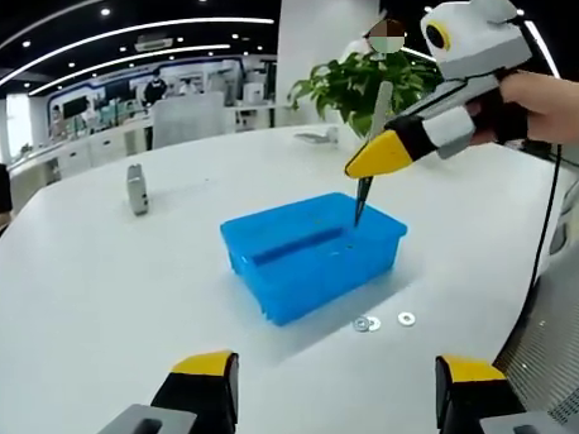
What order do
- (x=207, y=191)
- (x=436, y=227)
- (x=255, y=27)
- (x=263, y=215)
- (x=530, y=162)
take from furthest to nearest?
(x=255, y=27), (x=530, y=162), (x=207, y=191), (x=436, y=227), (x=263, y=215)

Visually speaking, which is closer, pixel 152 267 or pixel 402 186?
pixel 152 267

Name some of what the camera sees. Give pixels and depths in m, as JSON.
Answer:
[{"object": "tweezers", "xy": [360, 198], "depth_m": 0.208}]

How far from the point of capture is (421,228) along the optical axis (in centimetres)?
36.6

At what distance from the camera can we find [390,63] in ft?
1.99

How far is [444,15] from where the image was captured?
131 millimetres

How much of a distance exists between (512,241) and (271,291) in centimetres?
38.9

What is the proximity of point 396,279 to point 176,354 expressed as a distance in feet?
0.78

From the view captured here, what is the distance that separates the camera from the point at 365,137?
2.262 ft

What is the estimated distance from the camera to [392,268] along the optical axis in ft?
0.94

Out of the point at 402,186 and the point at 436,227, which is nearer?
the point at 436,227

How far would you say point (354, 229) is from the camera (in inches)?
13.20

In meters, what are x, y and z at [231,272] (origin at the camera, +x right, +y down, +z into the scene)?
(-0.067, 0.062, 0.295)

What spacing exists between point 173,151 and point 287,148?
42.0 cm

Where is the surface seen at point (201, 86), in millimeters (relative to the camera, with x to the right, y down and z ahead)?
(-1650, -2284, 4188)

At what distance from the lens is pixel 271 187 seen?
1.712ft

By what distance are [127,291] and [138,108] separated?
477.3 cm

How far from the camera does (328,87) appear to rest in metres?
0.68
